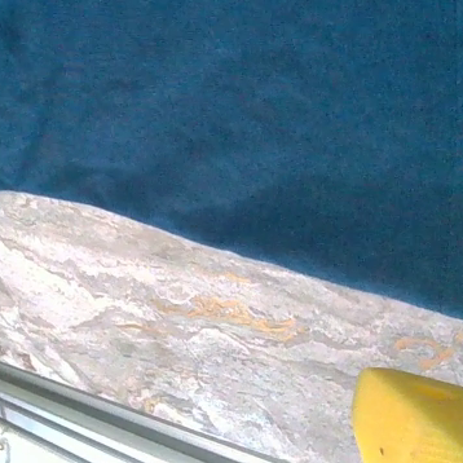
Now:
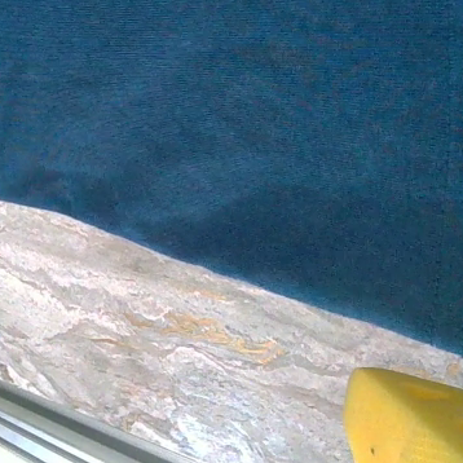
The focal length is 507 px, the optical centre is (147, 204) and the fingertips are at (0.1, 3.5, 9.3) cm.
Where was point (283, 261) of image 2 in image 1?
[306, 244]
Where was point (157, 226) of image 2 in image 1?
[187, 216]
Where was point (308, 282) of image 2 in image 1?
[328, 262]
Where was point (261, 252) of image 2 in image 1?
[285, 237]
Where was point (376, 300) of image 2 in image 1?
[390, 276]
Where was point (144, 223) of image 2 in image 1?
[175, 213]
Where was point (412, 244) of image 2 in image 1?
[423, 225]
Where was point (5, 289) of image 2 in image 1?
[32, 280]
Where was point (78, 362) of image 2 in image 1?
[103, 348]
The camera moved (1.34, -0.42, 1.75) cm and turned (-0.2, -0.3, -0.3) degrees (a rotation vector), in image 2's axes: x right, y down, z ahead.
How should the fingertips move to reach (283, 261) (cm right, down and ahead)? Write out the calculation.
Match in image 1: (306, 244)
Lens distortion: small
Corrected for the turn = (306, 244) rotated by (0.2, 0.3, 0.3) degrees = (309, 243)
Shift in x = 309 - 283 = 26 px
Pixels from centre = 309 - 147 = 162 px
Depth = (focal length * move right - pixels from centre * move ahead) / shift = (507 * 1.34 - 162 * 1.75) / 26 = (679.38 - 283.5) / 26 = 395.88 / 26 = 15.2 cm
Right of the camera = (x - centre x) * depth / focal length = (283 - 147) * 15.2 / 507 = 4.1 cm
Down from the camera = (y - centre y) * depth / focal length = (261 - 204) * 15.2 / 507 = 1.7 cm
Offset = (right, down, depth) - fingertips = (4.1, 1.7, 15.2) - (0.1, 3.5, 9.3) = (4.0, -1.8, 5.9) cm
Is that point where the fingertips would close? no
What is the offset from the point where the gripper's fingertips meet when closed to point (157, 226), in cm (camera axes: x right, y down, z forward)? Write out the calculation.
Match in image 1: (187, 216)
Lens distortion: small
Corrected for the turn = (187, 216) rotated by (0.2, 0.3, 0.3) degrees = (190, 214)
Shift in x = 190 - 157 = 33 px
Pixels from centre = 190 - 147 = 43 px
Depth = (focal length * move right - pixels from centre * move ahead) / shift = (507 * 1.34 - 43 * 1.75) / 33 = (679.38 - 75.25) / 33 = 604.13 / 33 = 18.3 cm
Right of the camera = (x - centre x) * depth / focal length = (157 - 147) * 18.3 / 507 = 0.4 cm
Down from the camera = (y - centre y) * depth / focal length = (226 - 204) * 18.3 / 507 = 0.8 cm
Offset = (right, down, depth) - fingertips = (0.4, 0.8, 18.3) - (0.1, 3.5, 9.3) = (0.3, -2.7, 9.0) cm
Is that point where the fingertips would close? no
